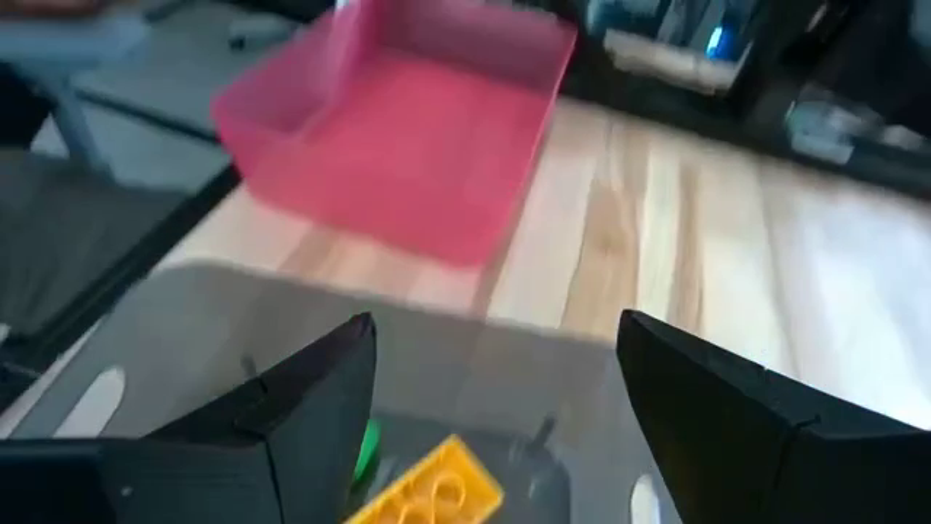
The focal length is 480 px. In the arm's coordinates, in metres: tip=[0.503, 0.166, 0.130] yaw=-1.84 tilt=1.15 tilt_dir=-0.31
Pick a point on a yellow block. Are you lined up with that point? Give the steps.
Yellow block: at (429, 488)
Going straight down, the gripper lands at: (465, 506)
Gap right in the image ≈ -0.014 m
Gap up in the image ≈ 0.006 m
Image right, in the arm's axes = (cos(yaw), sin(yaw)) = (cos(-1.84), sin(-1.84)) = (-0.266, -0.964)
Image up, in the arm's axes = (-sin(yaw), cos(yaw)) = (0.964, -0.266)
Move = gap right * image right + gap up * image up = -0.014 * (-0.266, -0.964) + 0.006 * (0.964, -0.266) = (0.010, 0.012) m
Target = tip + move = (0.503, 0.166) + (0.010, 0.012) = (0.513, 0.178) m
Length of the move = sqrt(0.010^2 + 0.012^2) = 0.016 m
Lined up (within 0.02 m)? 0.016 < 0.02, so yes
